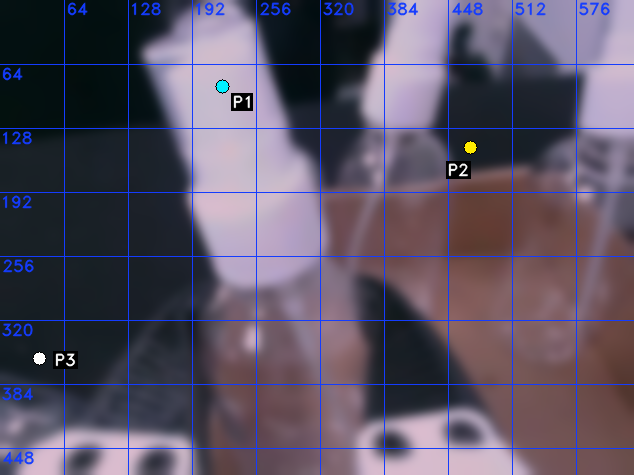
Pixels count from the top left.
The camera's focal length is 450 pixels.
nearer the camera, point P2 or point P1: point P1
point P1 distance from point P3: 8.4in
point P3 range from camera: 8.8in
